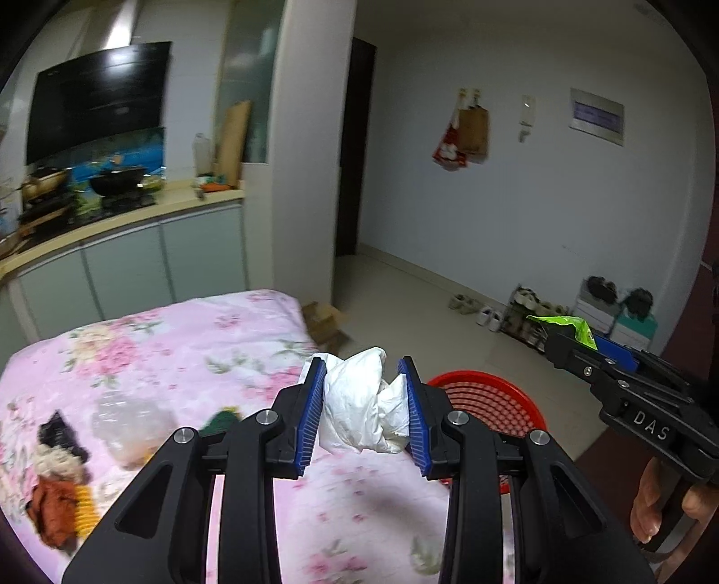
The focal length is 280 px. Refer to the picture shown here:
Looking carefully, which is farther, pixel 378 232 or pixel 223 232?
pixel 378 232

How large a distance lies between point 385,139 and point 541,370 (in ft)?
6.763

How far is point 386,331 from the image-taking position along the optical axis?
62.50 inches

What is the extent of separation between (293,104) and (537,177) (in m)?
1.477

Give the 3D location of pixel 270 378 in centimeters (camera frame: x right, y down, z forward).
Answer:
(-11.2, 10.1, 33.0)

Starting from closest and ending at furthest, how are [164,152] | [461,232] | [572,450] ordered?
[572,450] → [164,152] → [461,232]

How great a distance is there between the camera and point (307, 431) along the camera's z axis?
7.5cm

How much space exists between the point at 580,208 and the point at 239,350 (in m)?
1.856

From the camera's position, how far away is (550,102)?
1082mm

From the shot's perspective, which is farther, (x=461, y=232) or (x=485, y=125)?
(x=461, y=232)

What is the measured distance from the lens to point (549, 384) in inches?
48.30

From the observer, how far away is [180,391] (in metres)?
0.284

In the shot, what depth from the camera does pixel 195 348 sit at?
1.152 feet

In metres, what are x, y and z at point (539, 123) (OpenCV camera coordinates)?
(1.129, -1.097, 1.204)

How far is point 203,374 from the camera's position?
0.314 metres

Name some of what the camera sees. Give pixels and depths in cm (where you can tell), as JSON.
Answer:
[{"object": "clear plastic bag", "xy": [128, 424]}, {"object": "kitchen counter", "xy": [112, 220]}, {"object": "cardboard box", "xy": [326, 323], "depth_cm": 119.3}, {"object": "crumpled white tissue", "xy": [359, 404], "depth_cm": 9.7}, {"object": "dark green scrap", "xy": [220, 420], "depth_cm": 23.7}, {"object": "green packet", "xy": [583, 329], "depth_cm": 14.5}]

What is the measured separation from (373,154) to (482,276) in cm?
135.7

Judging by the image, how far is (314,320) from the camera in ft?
3.976
